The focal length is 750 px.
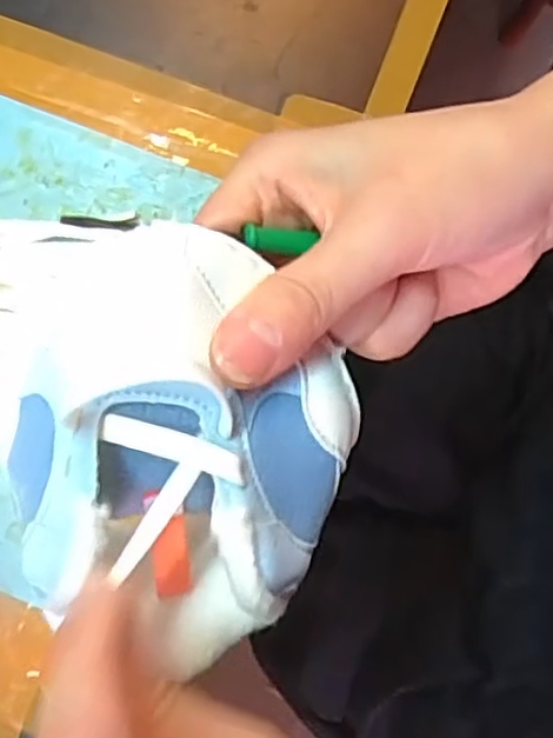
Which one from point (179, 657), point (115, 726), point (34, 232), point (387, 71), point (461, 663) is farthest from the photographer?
point (461, 663)

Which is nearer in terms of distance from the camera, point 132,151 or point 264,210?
point 264,210

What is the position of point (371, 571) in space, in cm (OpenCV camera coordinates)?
(5.6, 12.1, 49.6)

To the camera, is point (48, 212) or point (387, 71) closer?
point (48, 212)

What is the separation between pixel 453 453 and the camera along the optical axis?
0.496 meters

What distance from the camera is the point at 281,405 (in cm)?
19.4

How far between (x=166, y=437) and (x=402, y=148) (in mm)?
96

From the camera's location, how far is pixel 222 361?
0.582ft

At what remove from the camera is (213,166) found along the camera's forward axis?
1.148ft

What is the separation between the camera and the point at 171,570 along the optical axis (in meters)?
0.207

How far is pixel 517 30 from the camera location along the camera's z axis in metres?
1.192

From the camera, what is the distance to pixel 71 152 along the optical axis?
351 mm

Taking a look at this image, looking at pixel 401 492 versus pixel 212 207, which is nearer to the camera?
pixel 212 207

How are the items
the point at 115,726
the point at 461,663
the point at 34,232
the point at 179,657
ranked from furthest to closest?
the point at 461,663, the point at 34,232, the point at 179,657, the point at 115,726

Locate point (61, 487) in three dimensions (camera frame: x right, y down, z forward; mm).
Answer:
(-51, 27, 180)

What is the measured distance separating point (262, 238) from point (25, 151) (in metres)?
0.200

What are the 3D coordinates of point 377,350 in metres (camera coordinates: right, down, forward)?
(0.027, -0.006, 0.214)

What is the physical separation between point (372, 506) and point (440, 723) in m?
0.124

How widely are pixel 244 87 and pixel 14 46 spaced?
0.393 ft

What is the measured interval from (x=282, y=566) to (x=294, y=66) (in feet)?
0.883

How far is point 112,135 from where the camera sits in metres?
0.351

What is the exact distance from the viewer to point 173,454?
17.7cm
